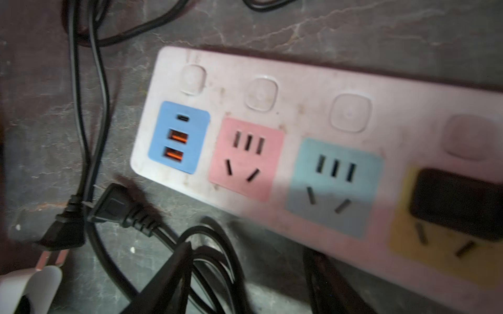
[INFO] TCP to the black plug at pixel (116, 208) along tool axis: 3.6 cm
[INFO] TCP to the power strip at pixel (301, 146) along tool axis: 1.3 cm
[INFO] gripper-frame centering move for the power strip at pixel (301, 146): 2.4 cm to the right; 5.4 cm up
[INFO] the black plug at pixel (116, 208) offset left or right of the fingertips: 9.8 cm to the left
